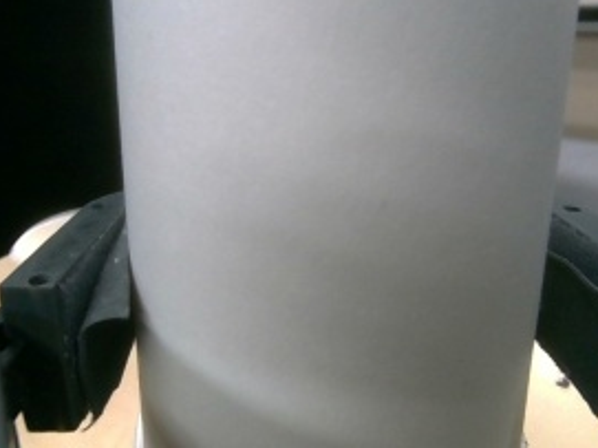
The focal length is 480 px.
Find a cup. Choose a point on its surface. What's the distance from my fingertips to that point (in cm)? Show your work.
Where the fingertips would meet: at (319, 211), depth ≈ 11.2 cm
Cup: at (345, 173), depth ≈ 5.3 cm
Ahead = object depth - fingertip depth = 5.3 - 11.2 = -5.9 cm
Right of the fingertips ≈ -0.2 cm
Down from the fingertips ≈ -0.8 cm
Straight-line distance = sqrt(ahead^2 + right^2 + down^2) = sqrt((-5.9)^2 + (-0.2)^2 + (-0.8)^2) = 6.0 cm
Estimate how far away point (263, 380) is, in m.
0.061
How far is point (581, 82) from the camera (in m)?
1.360
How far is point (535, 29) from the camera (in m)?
0.054
